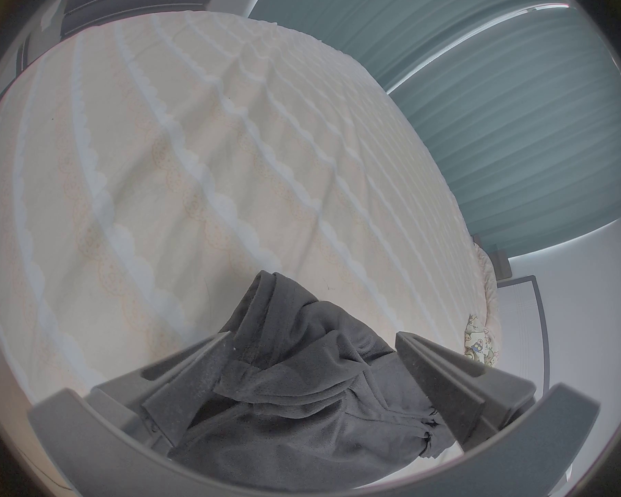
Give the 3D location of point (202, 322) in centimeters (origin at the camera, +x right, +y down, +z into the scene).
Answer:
(-7.1, 4.9, 10.2)

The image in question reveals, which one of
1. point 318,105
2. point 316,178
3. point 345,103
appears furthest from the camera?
point 345,103

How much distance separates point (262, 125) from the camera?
0.17 metres

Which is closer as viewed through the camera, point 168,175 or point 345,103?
point 168,175

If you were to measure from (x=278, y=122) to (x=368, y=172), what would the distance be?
16.7cm

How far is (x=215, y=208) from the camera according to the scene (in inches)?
5.00

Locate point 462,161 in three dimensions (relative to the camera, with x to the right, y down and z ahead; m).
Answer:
(1.136, -0.657, 0.995)

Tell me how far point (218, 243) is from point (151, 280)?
53 mm

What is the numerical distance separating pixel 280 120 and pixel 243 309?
220mm

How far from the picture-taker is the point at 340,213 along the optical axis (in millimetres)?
210

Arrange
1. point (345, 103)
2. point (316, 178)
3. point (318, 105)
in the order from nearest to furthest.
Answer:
point (316, 178)
point (318, 105)
point (345, 103)

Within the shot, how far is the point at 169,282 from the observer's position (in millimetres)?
96

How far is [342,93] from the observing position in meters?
0.35

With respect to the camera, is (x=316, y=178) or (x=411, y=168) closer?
(x=316, y=178)

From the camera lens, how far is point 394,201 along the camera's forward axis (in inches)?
12.27

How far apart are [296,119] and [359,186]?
0.13m

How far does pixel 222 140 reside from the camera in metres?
0.14

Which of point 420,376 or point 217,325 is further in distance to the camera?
point 217,325

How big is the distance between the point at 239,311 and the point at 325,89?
1.433 feet

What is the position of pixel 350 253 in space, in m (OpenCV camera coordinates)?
(0.046, 0.006, 0.201)

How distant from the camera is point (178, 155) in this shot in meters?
0.12

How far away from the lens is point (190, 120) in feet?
0.41

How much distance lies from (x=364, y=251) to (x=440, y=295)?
0.940 feet
